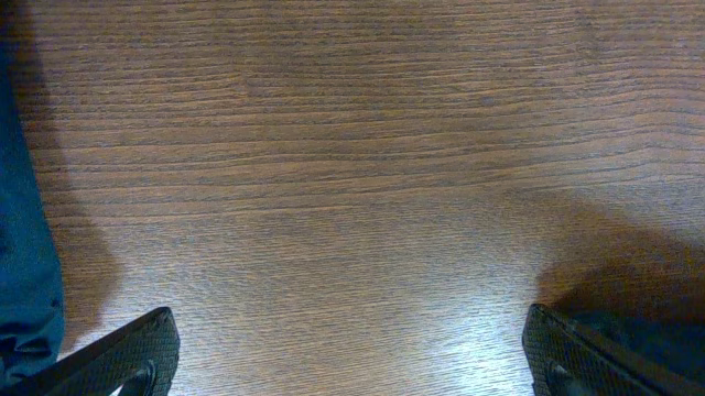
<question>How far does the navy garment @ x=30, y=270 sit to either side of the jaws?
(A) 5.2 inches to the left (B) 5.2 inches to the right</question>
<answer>A</answer>
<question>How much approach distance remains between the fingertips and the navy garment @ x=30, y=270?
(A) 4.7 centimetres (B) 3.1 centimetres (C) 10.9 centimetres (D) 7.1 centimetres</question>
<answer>A</answer>
